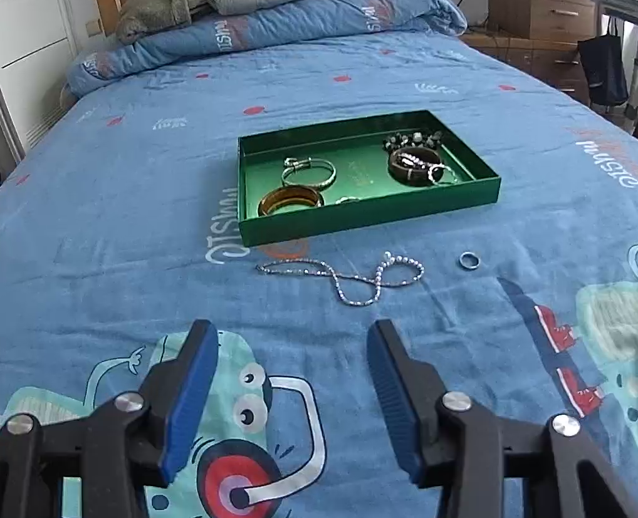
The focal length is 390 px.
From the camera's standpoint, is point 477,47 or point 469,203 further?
point 477,47

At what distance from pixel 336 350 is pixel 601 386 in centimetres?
23.0

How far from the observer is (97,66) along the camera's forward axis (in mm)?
1109

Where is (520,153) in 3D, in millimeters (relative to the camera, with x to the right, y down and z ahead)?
(304, -151, 505)

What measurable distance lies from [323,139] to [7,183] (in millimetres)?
764

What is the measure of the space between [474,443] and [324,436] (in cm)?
21.3

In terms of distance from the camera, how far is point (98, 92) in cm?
110.6

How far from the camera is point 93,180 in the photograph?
576 millimetres

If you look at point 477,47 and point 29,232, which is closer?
point 29,232

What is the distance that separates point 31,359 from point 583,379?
0.52m

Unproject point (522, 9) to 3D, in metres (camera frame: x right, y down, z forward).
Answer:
(1.014, -1.165, 1.377)

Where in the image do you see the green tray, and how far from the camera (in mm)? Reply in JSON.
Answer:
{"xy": [365, 222], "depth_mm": 405}

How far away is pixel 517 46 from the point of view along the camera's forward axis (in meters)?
1.43

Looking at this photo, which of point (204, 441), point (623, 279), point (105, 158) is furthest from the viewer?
point (105, 158)

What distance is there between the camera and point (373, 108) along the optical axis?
66.6cm

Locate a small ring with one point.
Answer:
(468,260)

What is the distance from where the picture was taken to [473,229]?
38.5 centimetres

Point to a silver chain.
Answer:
[343,282]

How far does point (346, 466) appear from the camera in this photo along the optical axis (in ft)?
0.79

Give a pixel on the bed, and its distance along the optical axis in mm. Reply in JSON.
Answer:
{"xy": [109, 193], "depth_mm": 527}

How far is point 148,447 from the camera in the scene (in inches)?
2.68
